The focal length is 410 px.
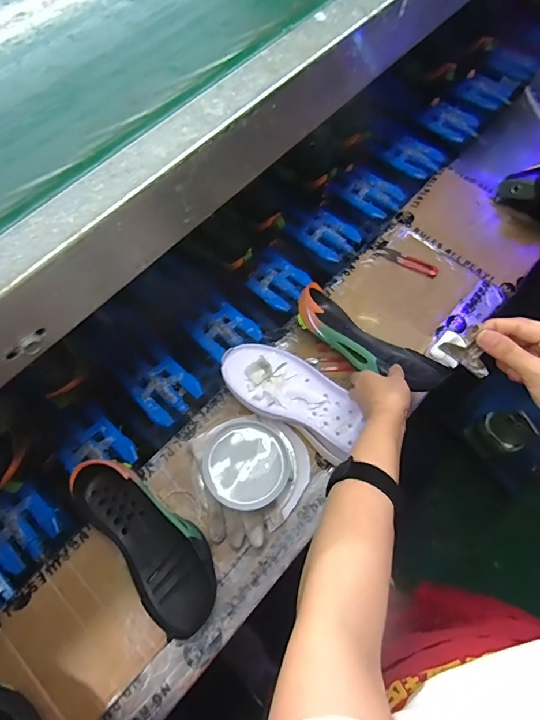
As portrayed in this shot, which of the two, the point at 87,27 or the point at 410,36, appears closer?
the point at 87,27

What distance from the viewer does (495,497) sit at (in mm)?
1239

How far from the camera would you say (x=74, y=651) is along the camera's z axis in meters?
0.509

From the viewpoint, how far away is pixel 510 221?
2.492 feet

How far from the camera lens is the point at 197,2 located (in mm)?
389

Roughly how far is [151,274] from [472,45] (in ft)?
2.798

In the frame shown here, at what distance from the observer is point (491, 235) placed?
0.749m

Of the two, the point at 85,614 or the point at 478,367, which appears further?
the point at 85,614

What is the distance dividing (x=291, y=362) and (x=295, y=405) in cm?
6.1

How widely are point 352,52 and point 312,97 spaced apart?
6.0 centimetres

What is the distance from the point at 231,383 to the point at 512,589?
3.773ft

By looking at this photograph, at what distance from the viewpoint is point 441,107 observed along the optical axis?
926mm

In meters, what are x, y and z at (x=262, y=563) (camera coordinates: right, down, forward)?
(-0.010, 0.272, 0.548)

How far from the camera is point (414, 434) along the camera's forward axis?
4.137 ft

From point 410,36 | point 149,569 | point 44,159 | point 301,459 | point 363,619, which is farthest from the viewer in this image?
point 301,459

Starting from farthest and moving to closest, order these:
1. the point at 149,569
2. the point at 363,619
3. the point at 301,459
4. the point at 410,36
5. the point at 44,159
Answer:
1. the point at 301,459
2. the point at 149,569
3. the point at 410,36
4. the point at 44,159
5. the point at 363,619

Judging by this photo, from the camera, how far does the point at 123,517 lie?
0.543 meters

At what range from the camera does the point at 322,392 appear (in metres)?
0.579

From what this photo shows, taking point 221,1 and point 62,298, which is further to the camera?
point 221,1

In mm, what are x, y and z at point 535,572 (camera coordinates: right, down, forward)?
(765, 612, 1184)

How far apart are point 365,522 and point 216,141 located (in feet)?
1.046

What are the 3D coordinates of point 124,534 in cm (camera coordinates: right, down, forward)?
(-18.8, 22.7, 53.4)

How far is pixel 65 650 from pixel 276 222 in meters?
0.682
